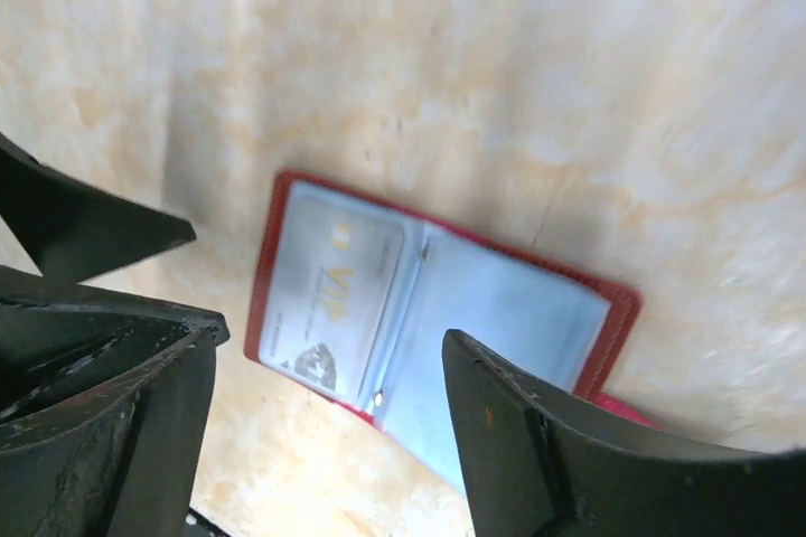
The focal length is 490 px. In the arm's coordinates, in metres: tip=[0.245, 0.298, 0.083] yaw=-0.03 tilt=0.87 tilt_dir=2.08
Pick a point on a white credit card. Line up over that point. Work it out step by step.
White credit card: at (339, 245)
Spot straight below the gripper: (411, 301)
Offset right in the picture ≈ -0.034 m
Offset up in the picture ≈ 0.021 m
Picture right, in the arm's axes = (cos(yaw), sin(yaw)) = (cos(-0.03), sin(-0.03)) = (1.000, -0.030)
Picture up, in the arm's axes = (-sin(yaw), cos(yaw)) = (0.030, 1.000)
Move = offset right × picture right + offset up × picture up = -0.034 × (1.000, -0.030) + 0.021 × (0.030, 1.000) = (-0.033, 0.022) m
Target = tip + move = (0.245, 0.298) + (-0.033, 0.022) = (0.212, 0.320) m
Distance to move = √((-0.033)² + 0.022²) = 0.040 m
Lined up to begin with (within 0.02 m)? 0.040 ≥ 0.02, so no
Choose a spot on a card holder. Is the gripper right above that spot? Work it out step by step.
Card holder: at (378, 276)
Spot straight below the gripper: (411, 301)
Offset right in the picture ≈ -0.014 m
Offset up in the picture ≈ 0.009 m
Picture right, in the arm's axes = (cos(yaw), sin(yaw)) = (cos(-0.03), sin(-0.03)) = (1.000, -0.030)
Picture up, in the arm's axes = (-sin(yaw), cos(yaw)) = (0.030, 1.000)
Move = offset right × picture right + offset up × picture up = -0.014 × (1.000, -0.030) + 0.009 × (0.030, 1.000) = (-0.014, 0.009) m
Target = tip + move = (0.245, 0.298) + (-0.014, 0.009) = (0.231, 0.307) m
Distance to move = √((-0.014)² + 0.009²) = 0.017 m
Lined up (within 0.02 m)? 0.017 < 0.02, so yes
